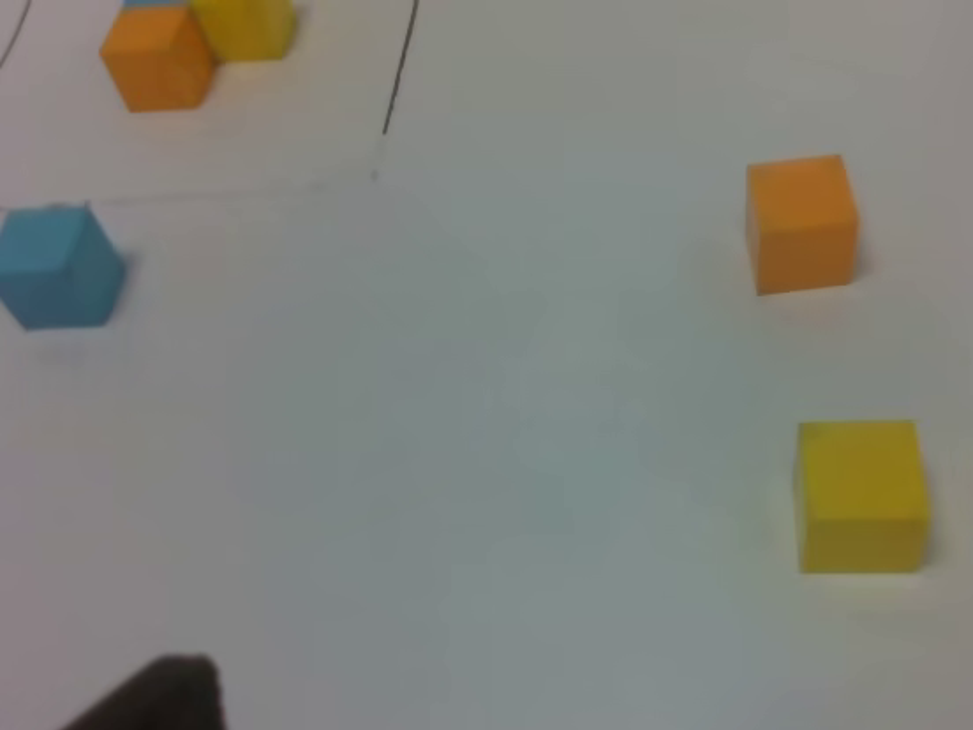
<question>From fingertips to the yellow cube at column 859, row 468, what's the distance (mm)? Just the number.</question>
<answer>246</answer>
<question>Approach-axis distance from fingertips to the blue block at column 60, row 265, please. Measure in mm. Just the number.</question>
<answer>328</answer>
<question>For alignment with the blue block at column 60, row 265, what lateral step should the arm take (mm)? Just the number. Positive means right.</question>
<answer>-194</answer>
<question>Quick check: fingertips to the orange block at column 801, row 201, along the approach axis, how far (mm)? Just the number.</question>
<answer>324</answer>
